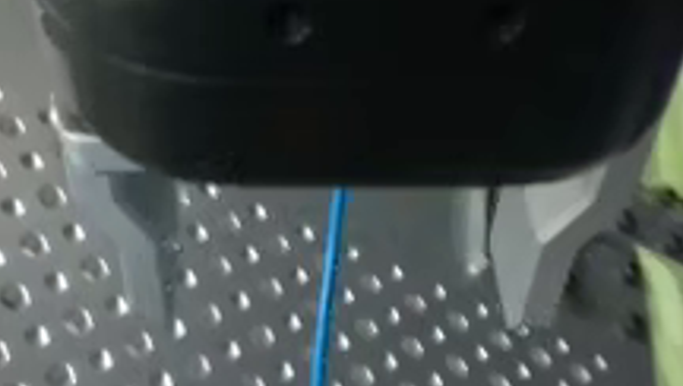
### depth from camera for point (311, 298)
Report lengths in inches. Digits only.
13.3

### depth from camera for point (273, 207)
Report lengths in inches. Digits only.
13.8

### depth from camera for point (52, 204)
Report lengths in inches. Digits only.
11.9

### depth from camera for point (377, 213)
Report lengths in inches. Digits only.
14.9

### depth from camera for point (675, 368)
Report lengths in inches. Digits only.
16.5

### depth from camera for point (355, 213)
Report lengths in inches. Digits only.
14.6

